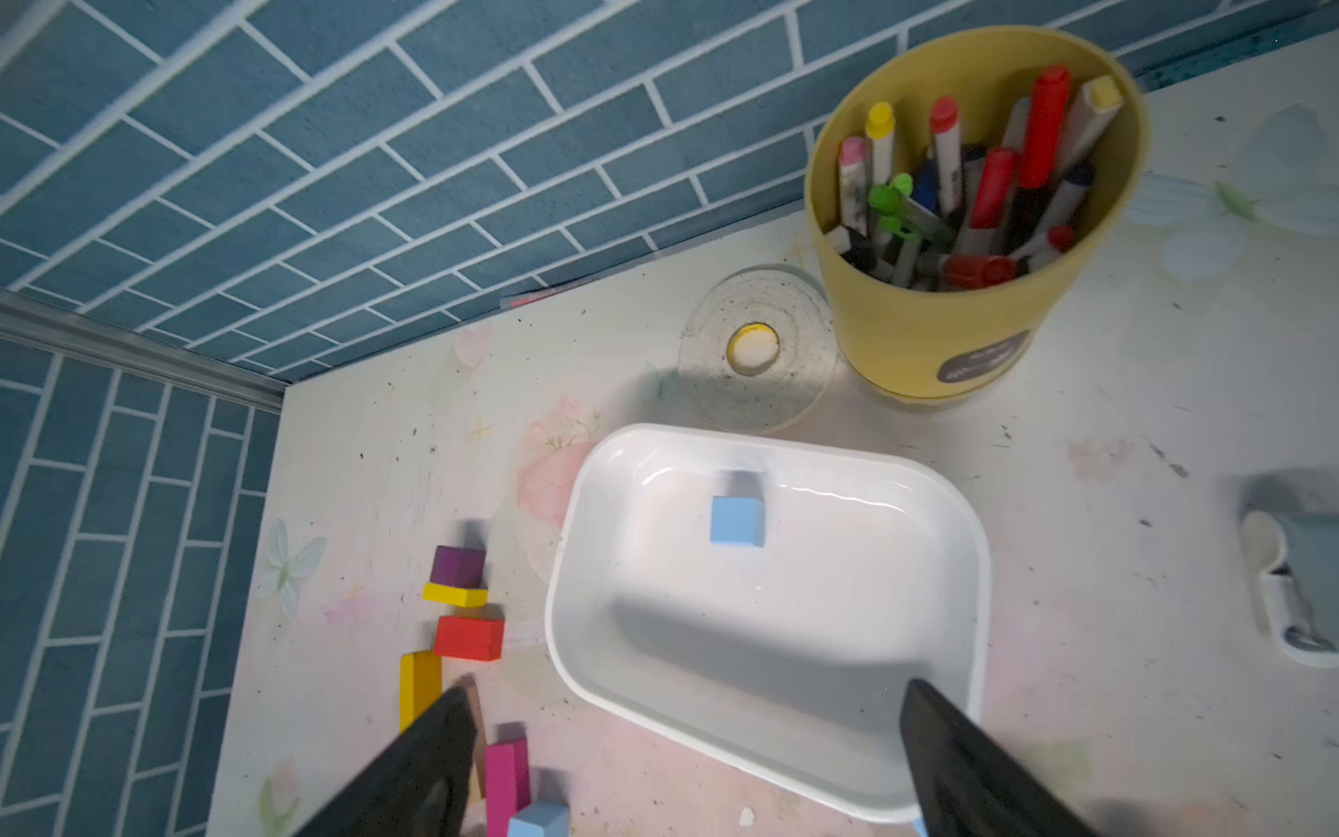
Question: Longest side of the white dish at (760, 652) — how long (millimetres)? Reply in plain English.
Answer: I'd say 247 mm.

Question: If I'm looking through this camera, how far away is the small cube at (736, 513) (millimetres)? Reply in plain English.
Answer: About 312 mm from the camera.

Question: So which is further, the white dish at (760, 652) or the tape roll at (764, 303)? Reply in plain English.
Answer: Looks like the tape roll.

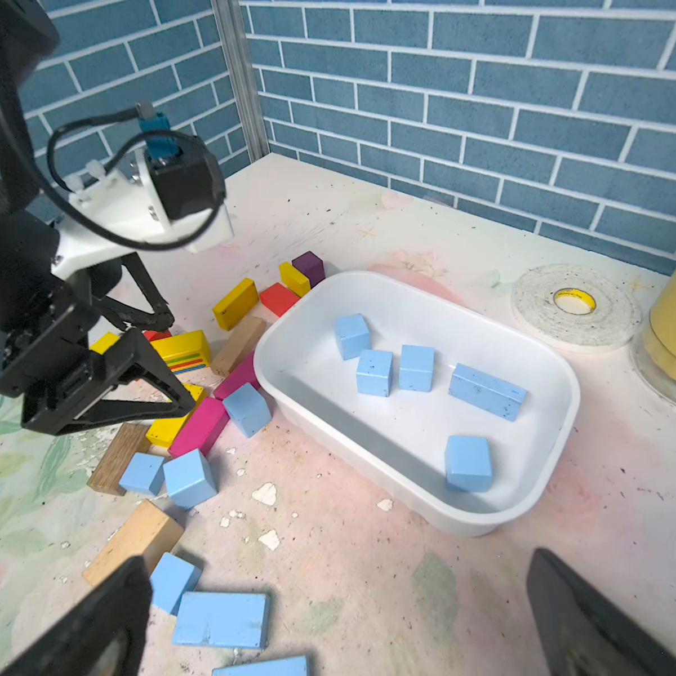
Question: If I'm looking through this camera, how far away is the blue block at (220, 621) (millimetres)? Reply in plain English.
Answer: About 259 mm from the camera.

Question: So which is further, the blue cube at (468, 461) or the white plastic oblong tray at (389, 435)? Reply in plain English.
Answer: Looks like the white plastic oblong tray.

